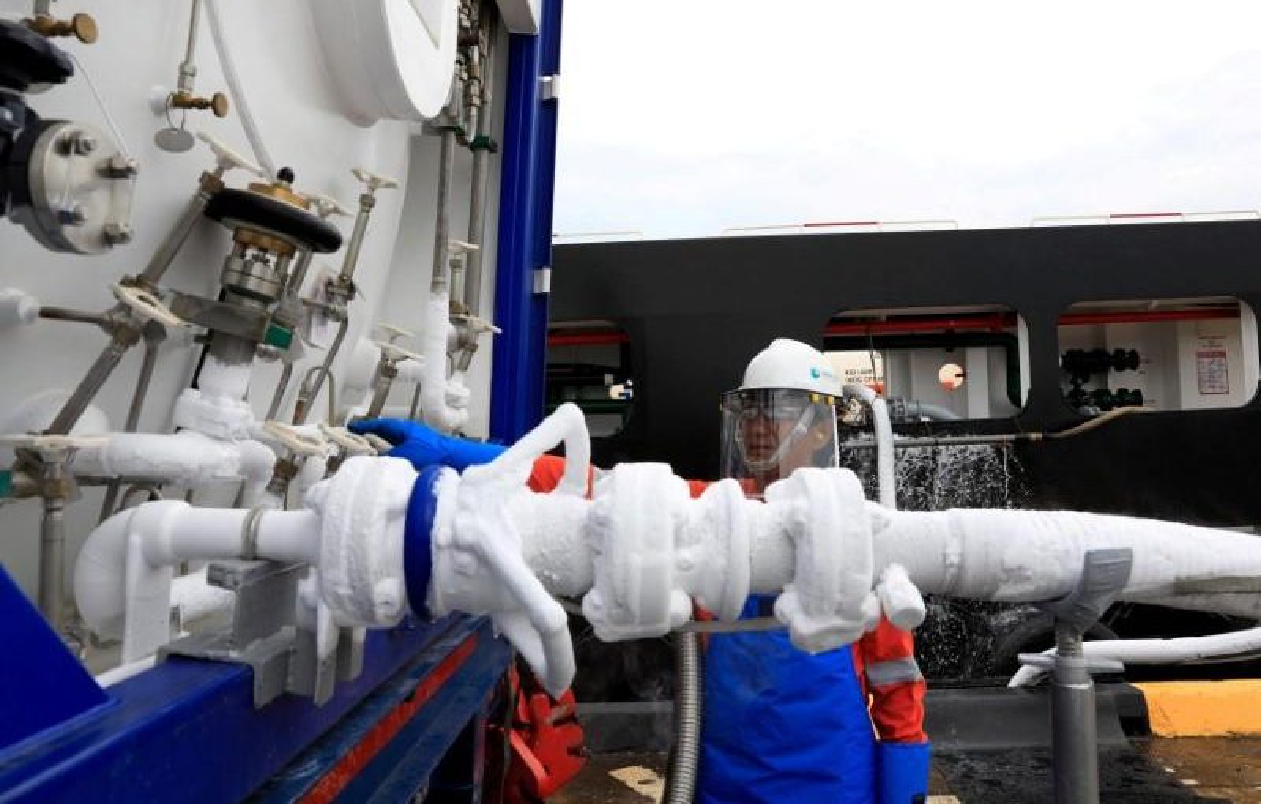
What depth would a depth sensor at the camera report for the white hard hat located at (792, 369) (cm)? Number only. 285
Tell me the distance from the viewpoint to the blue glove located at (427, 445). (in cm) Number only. 163
